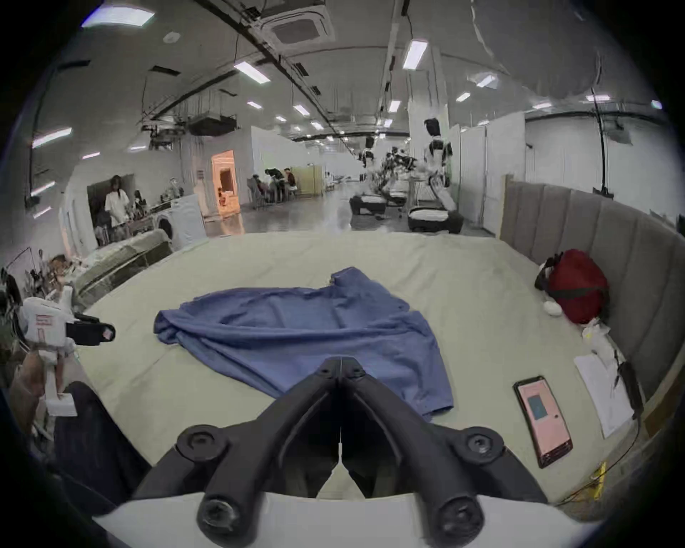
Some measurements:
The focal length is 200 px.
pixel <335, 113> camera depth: 247.2 inches
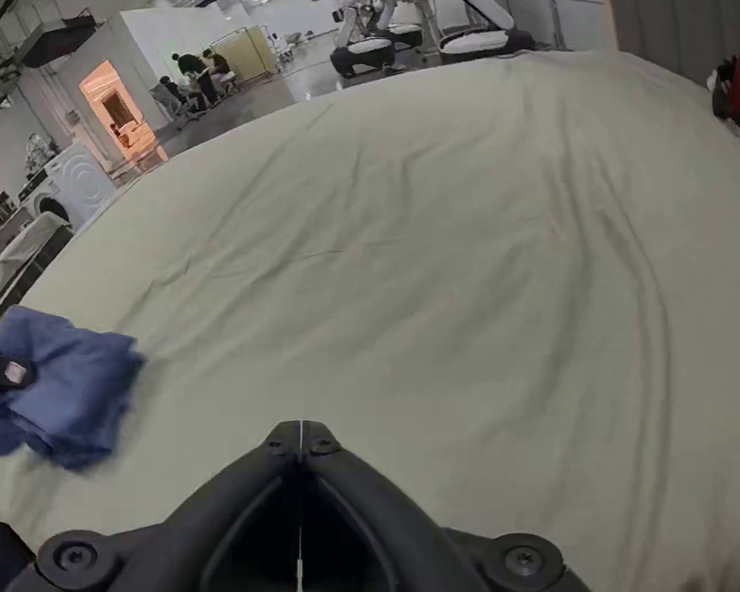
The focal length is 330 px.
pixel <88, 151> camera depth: 73.9 inches
